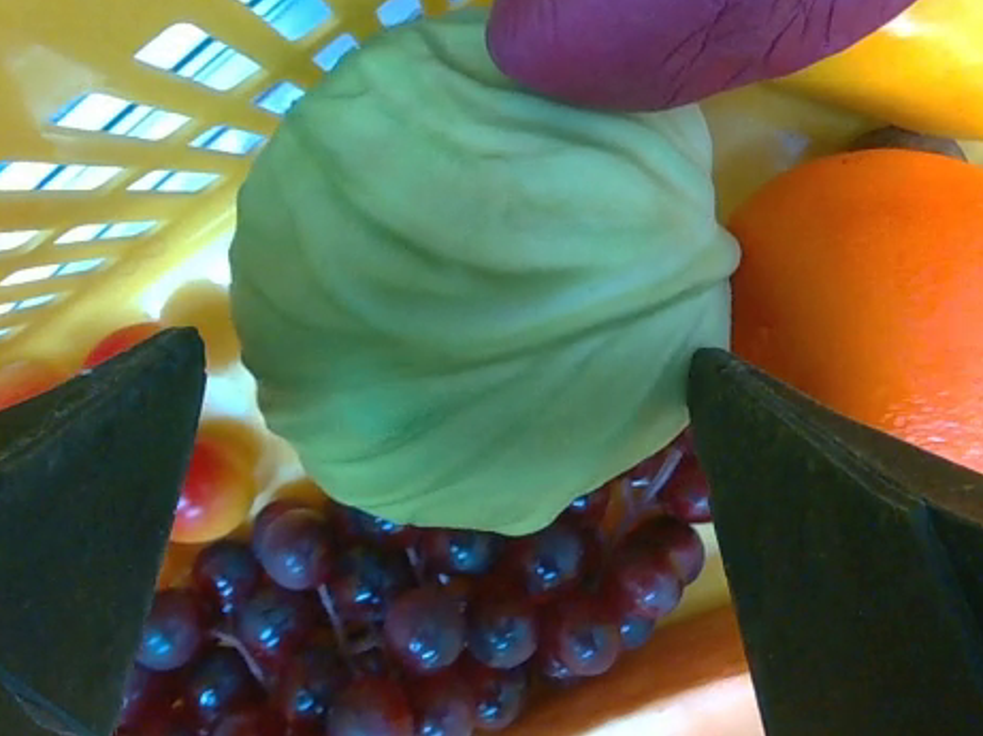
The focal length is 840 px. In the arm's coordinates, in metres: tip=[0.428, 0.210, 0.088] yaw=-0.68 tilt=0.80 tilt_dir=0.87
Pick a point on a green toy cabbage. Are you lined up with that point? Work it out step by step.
Green toy cabbage: pixel (482, 269)
Spot straight below the gripper: (441, 360)
Error right in the picture ≈ 0.006 m
Error up in the picture ≈ 0.019 m
Picture right, in the arm's axes = (cos(yaw), sin(yaw)) = (cos(-0.68), sin(-0.68)) = (0.778, -0.629)
Picture up, in the arm's axes = (-sin(yaw), cos(yaw)) = (0.629, 0.778)
Move = error right × picture right + error up × picture up = 0.006 × (0.778, -0.629) + 0.019 × (0.629, 0.778) = (0.017, 0.011) m
New position = tip + move = (0.428, 0.210) + (0.017, 0.011) = (0.445, 0.221) m
Distance to move = √(0.017² + 0.011²) = 0.02025 m
Lined up (within 0.02 m)? 0.02025 ≥ 0.02, so no
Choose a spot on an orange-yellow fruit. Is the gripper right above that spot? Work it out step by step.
Orange-yellow fruit: pixel (909, 286)
Spot straight below the gripper: (441, 360)
Error right in the picture ≈ 0.075 m
Error up in the picture ≈ 0.017 m
Picture right, in the arm's axes = (cos(yaw), sin(yaw)) = (cos(-0.68), sin(-0.68)) = (0.778, -0.629)
Picture up, in the arm's axes = (-sin(yaw), cos(yaw)) = (0.629, 0.778)
Move = error right × picture right + error up × picture up = 0.075 × (0.778, -0.629) + 0.017 × (0.629, 0.778) = (0.069, -0.034) m
New position = tip + move = (0.428, 0.210) + (0.069, -0.034) = (0.497, 0.176) m
Distance to move = √(0.069² + (-0.034)²) = 0.077 m
Lined up (within 0.02 m)? 0.077 ≥ 0.02, so no
